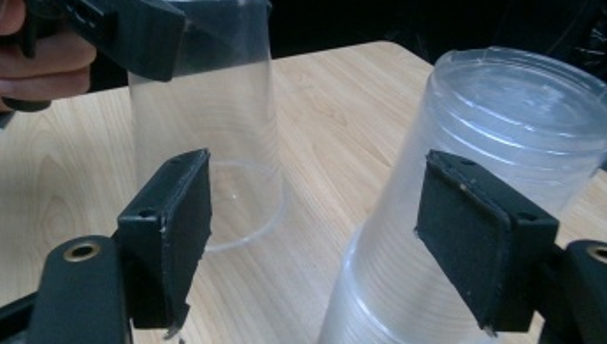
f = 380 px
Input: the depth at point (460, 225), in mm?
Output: 83
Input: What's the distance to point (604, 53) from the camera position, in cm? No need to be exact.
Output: 143
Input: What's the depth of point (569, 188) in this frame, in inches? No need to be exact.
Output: 4
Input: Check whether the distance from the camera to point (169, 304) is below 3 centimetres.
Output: No
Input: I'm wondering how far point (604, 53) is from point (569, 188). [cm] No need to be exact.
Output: 173
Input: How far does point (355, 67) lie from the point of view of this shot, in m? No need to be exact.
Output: 0.51
